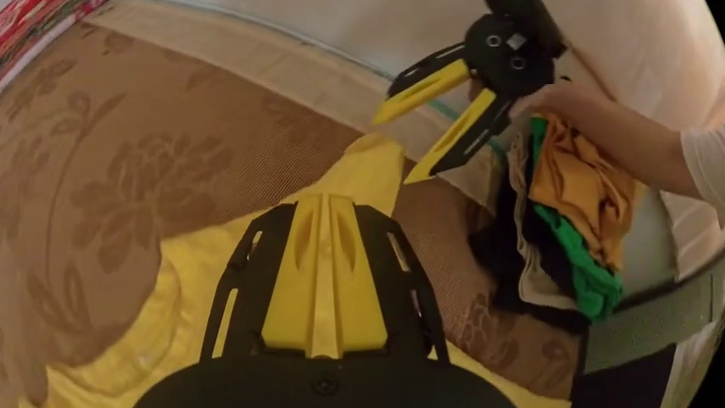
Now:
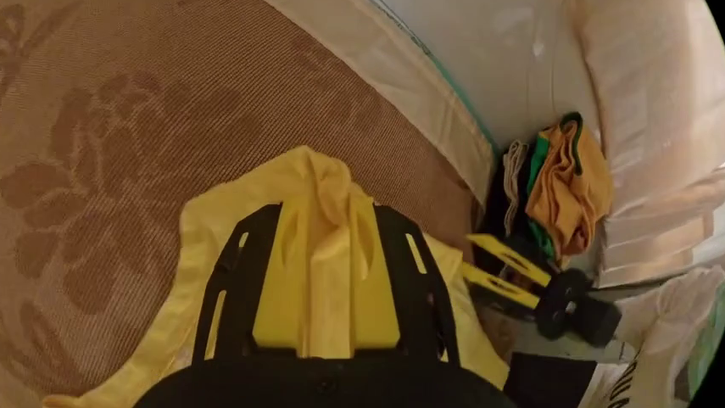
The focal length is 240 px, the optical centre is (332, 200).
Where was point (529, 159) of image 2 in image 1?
[532, 146]
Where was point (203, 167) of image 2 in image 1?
[193, 182]
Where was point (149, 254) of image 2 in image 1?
[153, 234]
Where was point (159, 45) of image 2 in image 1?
[173, 115]
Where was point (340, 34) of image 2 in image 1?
[300, 85]
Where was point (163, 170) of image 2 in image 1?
[169, 185]
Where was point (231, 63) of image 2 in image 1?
[216, 120]
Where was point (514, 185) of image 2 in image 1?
[520, 177]
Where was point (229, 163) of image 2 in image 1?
[209, 179]
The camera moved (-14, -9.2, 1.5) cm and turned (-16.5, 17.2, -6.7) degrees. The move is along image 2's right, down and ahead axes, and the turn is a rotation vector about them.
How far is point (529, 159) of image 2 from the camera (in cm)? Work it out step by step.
Match in image 1: (532, 146)
Lens distortion: too large to triangulate
Depth: about 41.4 cm
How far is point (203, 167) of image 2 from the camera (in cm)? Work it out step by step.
Match in image 1: (193, 182)
Lens distortion: too large to triangulate
Depth: about 18.4 cm
